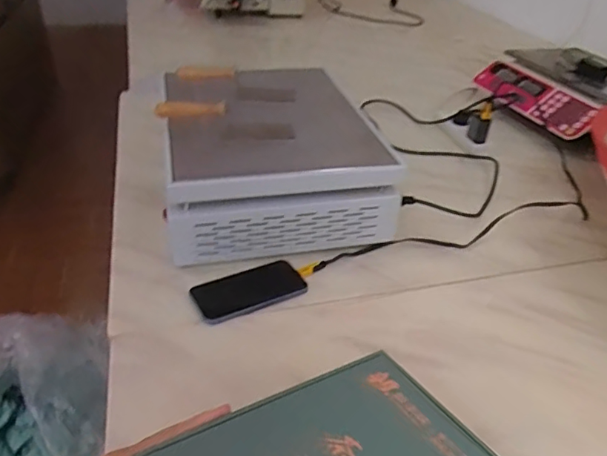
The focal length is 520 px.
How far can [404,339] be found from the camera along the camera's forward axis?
0.627 meters

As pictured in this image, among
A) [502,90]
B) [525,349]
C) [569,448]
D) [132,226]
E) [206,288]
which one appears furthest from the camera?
[502,90]

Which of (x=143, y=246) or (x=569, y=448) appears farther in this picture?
(x=143, y=246)

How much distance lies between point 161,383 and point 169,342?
0.052 m

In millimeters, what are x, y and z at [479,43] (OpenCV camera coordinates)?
(560, -588, 1665)

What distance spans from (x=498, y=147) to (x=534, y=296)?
415 millimetres

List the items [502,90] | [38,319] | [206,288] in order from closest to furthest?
[206,288] < [38,319] < [502,90]

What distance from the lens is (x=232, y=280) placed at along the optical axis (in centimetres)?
69.6

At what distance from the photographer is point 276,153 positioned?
759 mm

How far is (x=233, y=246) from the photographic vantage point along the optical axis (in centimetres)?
70.7

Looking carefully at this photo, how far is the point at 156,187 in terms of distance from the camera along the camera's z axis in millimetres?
825

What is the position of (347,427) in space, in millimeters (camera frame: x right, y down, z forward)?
(33, 151, 398)

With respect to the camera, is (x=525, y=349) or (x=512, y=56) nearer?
(x=525, y=349)

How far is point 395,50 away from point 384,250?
116.0 cm

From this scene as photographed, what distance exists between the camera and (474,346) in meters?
0.619

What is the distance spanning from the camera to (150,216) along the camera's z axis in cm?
75.2

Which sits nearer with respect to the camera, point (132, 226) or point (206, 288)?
point (206, 288)

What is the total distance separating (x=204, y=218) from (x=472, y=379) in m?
0.375

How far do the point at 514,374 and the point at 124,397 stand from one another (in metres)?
0.431

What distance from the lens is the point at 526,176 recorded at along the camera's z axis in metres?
0.957

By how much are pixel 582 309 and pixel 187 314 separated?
0.509m

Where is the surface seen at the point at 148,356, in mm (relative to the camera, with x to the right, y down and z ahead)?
(-180, 149, 609)

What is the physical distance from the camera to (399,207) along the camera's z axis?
2.449 ft
